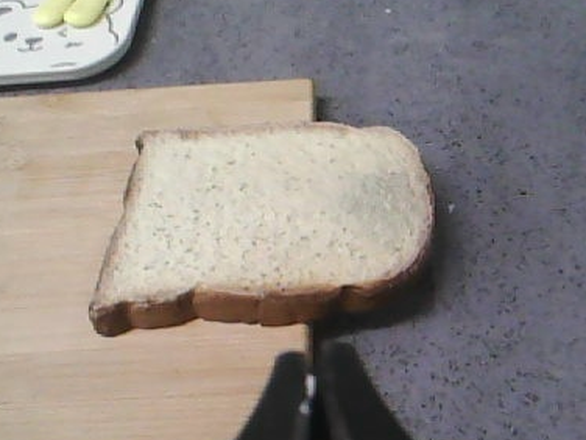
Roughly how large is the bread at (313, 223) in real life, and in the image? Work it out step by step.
Real span: about 13.5 cm
Opposite edges: (113, 234), (432, 217)
Span in the image = sqrt((432 - 113)^2 + (234 - 217)^2) = 319 px
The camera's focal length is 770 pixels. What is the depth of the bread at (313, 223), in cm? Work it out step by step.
Depth = focal length * real span / span in the image = 770 * 13.5 / 319 = 32.6 cm
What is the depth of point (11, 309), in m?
0.326
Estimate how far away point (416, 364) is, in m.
0.306
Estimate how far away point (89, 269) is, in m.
0.339
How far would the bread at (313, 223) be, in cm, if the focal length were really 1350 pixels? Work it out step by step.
Depth = focal length * real span / span in the image = 1350 * 13.5 / 319 = 57.1 cm
